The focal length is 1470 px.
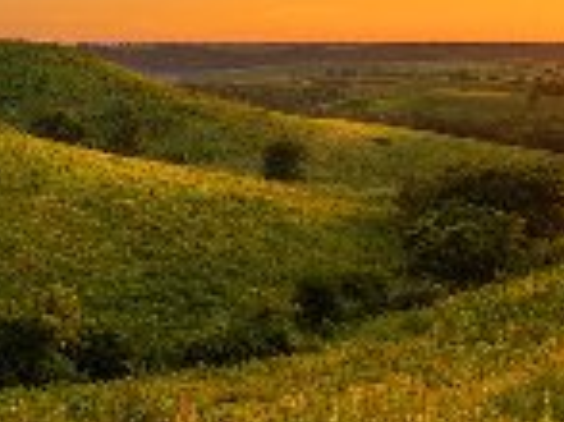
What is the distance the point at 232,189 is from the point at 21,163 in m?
11.1

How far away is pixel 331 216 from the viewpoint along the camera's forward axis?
7367 cm

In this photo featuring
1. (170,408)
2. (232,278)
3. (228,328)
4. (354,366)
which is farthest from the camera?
(232,278)

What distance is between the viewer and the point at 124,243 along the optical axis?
61.6 metres

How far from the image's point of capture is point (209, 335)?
159ft

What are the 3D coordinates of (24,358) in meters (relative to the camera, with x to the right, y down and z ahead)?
(-7.18, 4.12, 40.74)

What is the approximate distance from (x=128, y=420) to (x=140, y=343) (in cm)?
2869

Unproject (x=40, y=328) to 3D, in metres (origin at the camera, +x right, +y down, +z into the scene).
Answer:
(-6.74, 3.26, 40.68)

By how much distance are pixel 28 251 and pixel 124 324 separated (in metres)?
9.53

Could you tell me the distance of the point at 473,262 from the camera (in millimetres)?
58224

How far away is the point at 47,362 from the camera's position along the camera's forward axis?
133 ft

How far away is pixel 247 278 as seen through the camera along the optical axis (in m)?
58.6

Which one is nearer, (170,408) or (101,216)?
(170,408)

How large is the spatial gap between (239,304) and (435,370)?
27380 mm

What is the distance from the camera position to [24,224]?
62839mm

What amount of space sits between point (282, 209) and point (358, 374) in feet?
140

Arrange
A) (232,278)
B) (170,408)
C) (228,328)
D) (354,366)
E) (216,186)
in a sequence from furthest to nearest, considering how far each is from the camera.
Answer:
1. (216,186)
2. (232,278)
3. (228,328)
4. (354,366)
5. (170,408)

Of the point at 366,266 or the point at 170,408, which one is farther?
the point at 366,266

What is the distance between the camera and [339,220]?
239 feet

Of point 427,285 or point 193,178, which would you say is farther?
point 193,178

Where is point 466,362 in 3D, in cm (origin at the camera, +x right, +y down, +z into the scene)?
(338, 280, 2763)

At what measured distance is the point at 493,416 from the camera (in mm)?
14861

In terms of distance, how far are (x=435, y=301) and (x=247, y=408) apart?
1227 inches
